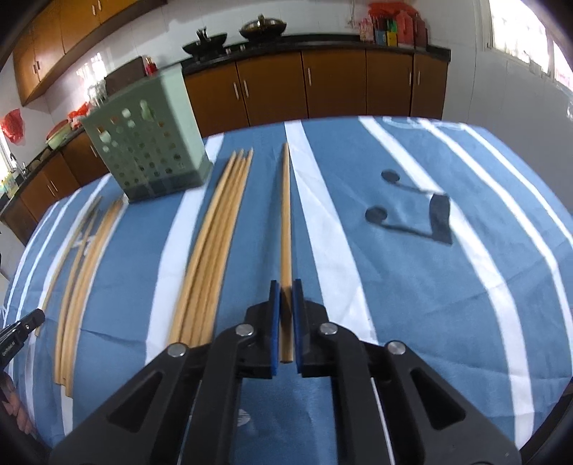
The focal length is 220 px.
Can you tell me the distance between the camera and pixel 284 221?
17.6 centimetres

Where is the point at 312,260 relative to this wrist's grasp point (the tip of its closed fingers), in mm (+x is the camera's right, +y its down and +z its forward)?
(18, -16, 29)

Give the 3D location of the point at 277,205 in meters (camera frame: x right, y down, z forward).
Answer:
(-0.008, -0.025, 0.203)

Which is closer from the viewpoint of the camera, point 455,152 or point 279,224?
point 279,224

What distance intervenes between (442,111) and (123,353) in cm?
211.5

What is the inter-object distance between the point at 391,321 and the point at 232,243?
0.443 ft

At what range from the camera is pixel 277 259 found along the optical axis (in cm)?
16.3

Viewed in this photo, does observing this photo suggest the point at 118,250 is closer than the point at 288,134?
Yes

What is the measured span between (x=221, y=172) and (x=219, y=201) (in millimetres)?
65

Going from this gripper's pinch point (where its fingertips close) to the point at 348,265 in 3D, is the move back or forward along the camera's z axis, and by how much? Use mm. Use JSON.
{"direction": "forward", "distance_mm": 22}

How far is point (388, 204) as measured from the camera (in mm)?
187

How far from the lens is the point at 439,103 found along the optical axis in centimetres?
119.5

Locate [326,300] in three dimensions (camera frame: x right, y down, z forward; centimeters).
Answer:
(2.6, 4.4, 13.7)

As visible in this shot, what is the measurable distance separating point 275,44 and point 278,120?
1.843ft

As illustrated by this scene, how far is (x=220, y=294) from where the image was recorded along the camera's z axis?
0.15 metres

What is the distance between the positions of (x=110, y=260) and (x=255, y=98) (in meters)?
1.26

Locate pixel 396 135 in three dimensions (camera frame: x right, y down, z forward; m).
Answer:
(0.173, -0.153, 0.287)

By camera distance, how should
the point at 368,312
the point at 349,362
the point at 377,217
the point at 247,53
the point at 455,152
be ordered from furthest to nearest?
the point at 247,53 > the point at 455,152 > the point at 377,217 > the point at 368,312 > the point at 349,362

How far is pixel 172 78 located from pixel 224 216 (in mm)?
154

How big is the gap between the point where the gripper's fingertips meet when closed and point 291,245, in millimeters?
49

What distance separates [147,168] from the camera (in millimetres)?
216

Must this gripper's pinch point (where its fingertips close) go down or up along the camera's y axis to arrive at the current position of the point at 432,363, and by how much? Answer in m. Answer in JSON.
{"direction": "down", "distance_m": 0.044}

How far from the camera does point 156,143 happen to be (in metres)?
0.19

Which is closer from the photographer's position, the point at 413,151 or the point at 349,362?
the point at 349,362

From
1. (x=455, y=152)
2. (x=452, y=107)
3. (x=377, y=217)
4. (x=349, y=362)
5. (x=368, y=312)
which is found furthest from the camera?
(x=452, y=107)

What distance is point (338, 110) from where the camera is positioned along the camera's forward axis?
4.089 ft

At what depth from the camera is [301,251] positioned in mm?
165
